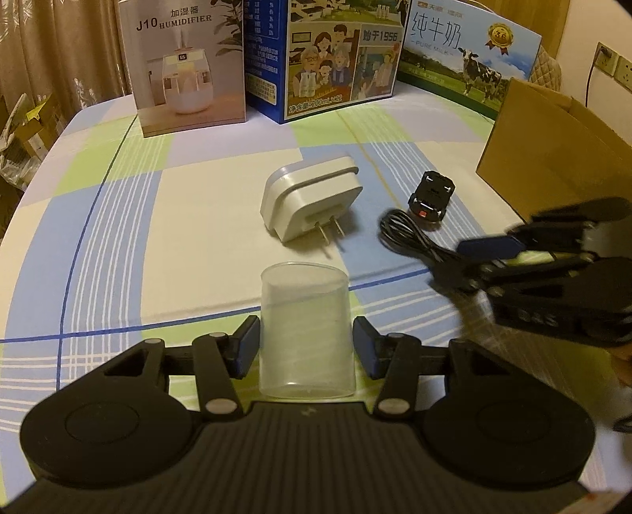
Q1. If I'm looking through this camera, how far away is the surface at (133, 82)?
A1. About 24.6 centimeters from the camera.

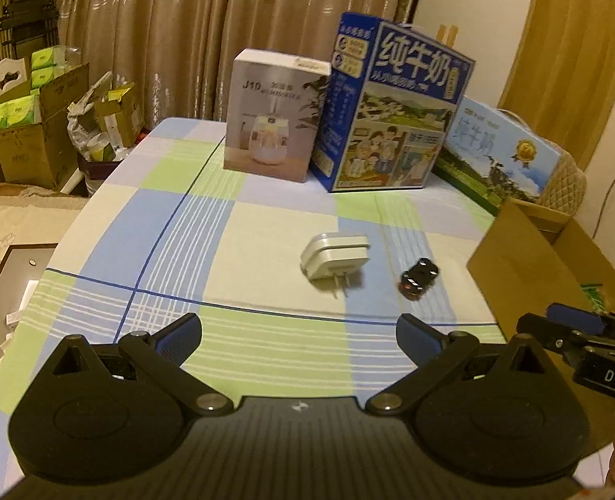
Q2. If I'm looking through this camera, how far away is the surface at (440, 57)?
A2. About 34.7 centimeters from the camera.

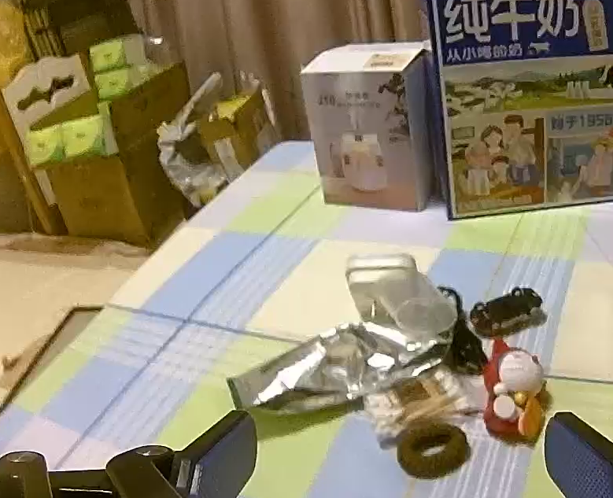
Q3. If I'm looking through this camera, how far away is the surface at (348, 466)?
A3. About 40.3 centimeters from the camera.

